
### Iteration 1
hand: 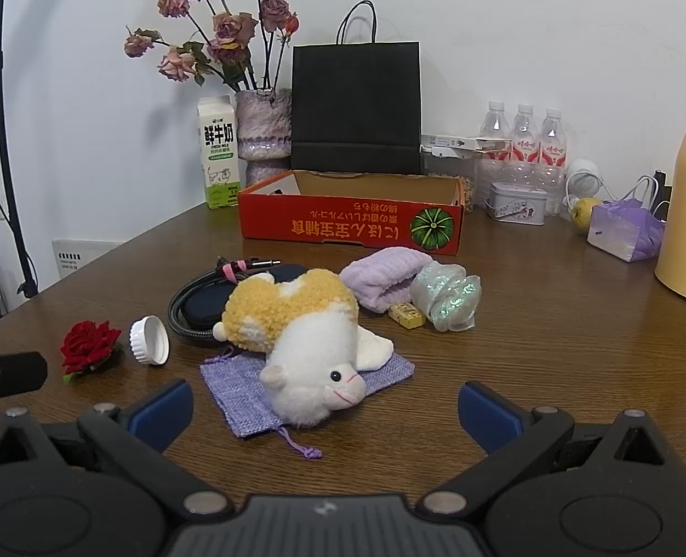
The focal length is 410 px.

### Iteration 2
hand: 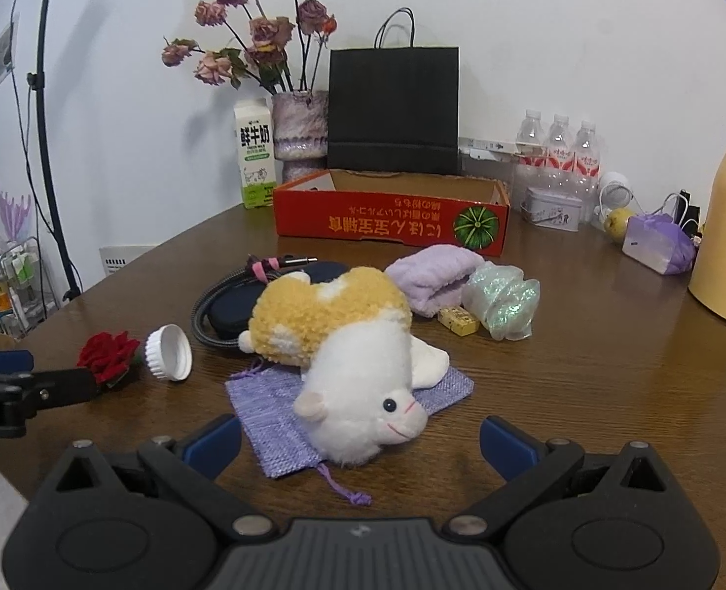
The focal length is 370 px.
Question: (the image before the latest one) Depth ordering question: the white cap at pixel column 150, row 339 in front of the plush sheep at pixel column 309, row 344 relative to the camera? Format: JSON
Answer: {"value": false}

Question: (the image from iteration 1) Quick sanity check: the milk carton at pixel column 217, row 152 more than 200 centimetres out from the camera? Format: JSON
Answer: {"value": false}

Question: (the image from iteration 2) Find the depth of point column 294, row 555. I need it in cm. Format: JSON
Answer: {"value_cm": 4.5}

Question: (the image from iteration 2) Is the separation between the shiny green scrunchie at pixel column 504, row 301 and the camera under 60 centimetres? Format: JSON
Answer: {"value": true}

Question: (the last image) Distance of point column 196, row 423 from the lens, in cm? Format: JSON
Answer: {"value_cm": 20.4}

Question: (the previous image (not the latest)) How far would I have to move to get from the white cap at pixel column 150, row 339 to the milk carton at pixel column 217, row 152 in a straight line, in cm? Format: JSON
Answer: {"value_cm": 54.9}

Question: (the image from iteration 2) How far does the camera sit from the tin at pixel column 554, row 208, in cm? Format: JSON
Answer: {"value_cm": 59.3}

